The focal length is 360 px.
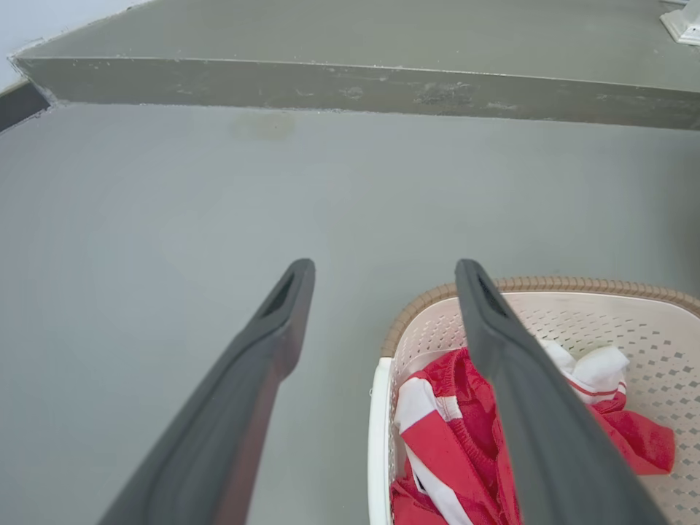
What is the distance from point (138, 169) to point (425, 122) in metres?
0.41

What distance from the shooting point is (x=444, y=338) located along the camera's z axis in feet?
1.03

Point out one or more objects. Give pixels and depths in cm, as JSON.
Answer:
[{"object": "handle", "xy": [379, 437], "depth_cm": 21.1}, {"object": "raised grey step", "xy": [373, 80], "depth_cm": 47.9}]

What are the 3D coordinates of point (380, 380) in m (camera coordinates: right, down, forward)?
(0.020, 0.076, 0.230)

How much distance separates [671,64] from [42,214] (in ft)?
2.99

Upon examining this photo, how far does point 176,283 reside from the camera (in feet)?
1.37

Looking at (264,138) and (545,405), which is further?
(264,138)

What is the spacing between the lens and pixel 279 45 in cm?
47.8

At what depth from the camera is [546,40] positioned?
49.6 centimetres

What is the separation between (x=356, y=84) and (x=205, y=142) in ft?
0.75

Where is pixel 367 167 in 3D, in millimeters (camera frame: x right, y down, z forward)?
(25, -132, 485)

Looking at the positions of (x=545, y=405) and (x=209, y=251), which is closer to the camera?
(x=545, y=405)

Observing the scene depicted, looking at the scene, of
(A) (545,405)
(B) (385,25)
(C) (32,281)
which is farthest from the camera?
(B) (385,25)

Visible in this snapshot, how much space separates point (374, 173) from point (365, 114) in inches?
4.38

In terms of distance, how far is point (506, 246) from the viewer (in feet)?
1.42

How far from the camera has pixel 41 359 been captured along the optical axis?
384 millimetres

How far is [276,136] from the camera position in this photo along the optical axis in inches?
19.99

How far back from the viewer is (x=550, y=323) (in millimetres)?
319
